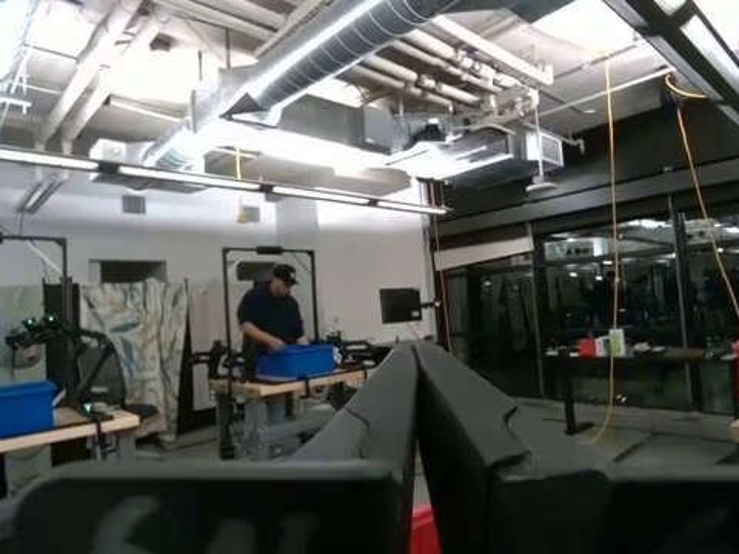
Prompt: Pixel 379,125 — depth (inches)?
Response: About 177.2 inches

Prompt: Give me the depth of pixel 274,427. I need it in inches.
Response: About 143.6 inches

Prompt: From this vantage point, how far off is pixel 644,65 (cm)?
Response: About 418.9 centimeters

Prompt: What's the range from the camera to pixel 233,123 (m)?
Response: About 3.789 meters

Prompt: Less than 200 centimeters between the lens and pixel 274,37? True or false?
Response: False

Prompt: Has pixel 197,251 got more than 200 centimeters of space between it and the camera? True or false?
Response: True

